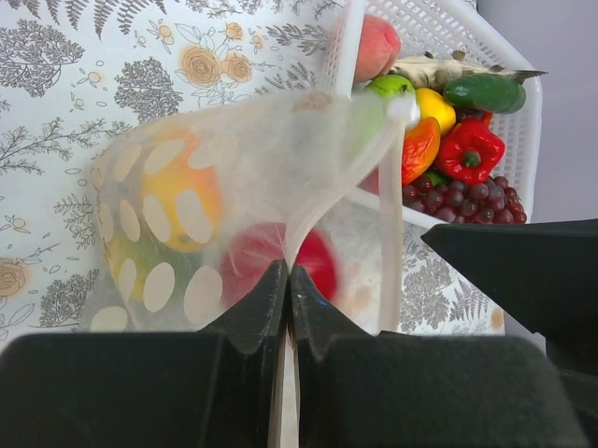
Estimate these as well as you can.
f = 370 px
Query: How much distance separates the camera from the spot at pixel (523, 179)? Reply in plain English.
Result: The distance between the lens and the spot at pixel (523, 179) is 50.4 cm.
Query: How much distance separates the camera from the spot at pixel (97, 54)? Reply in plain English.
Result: The distance between the lens and the spot at pixel (97, 54) is 31.2 cm.
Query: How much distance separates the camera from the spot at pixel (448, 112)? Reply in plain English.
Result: The distance between the lens and the spot at pixel (448, 112) is 44.4 cm.
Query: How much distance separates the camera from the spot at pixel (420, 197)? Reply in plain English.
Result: The distance between the lens and the spot at pixel (420, 197) is 44.2 cm.
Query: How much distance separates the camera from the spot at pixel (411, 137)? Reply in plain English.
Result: The distance between the lens and the spot at pixel (411, 137) is 41.8 cm.
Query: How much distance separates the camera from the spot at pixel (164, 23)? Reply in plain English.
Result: The distance between the lens and the spot at pixel (164, 23) is 34.2 cm.
